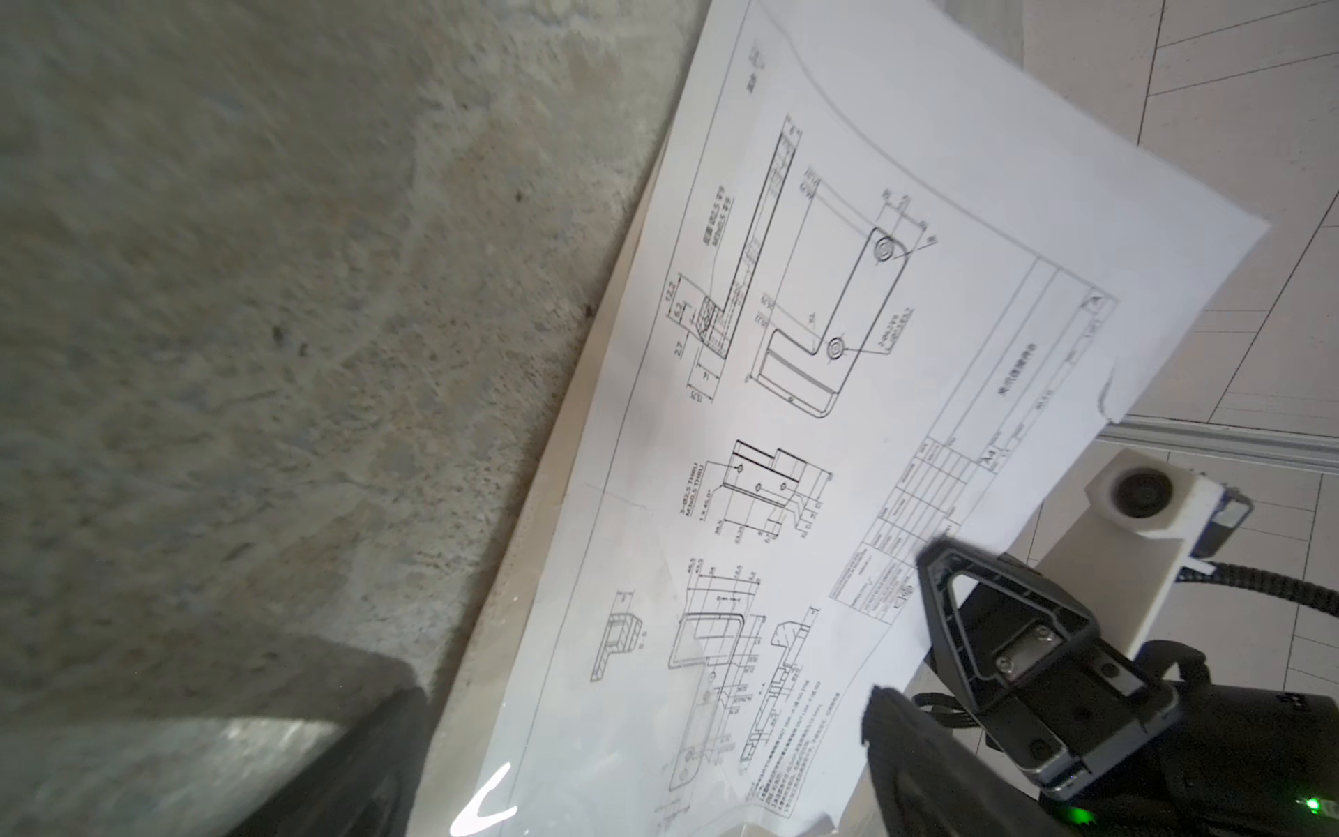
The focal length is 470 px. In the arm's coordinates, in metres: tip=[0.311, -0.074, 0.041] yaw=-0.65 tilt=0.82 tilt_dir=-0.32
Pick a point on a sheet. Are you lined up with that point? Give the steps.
Sheet: at (923, 277)
Going straight down, the gripper lands at: (551, 640)
Offset right in the picture ≈ 0.124 m
Offset up in the picture ≈ 0.086 m
Picture right, in the arm's axes = (cos(yaw), sin(yaw)) = (cos(-0.65), sin(-0.65)) = (0.796, -0.605)
Picture up, in the arm's axes = (-sin(yaw), cos(yaw)) = (0.605, 0.796)
Move = offset right * picture right + offset up * picture up = 0.124 * (0.796, -0.605) + 0.086 * (0.605, 0.796) = (0.151, -0.007) m
New position = tip + move = (0.311, -0.074) + (0.151, -0.007) = (0.462, -0.081) m
Length of the move = sqrt(0.151^2 + (-0.007)^2) = 0.151 m
Lined up (within 0.02 m)? 0.151 >= 0.02, so no
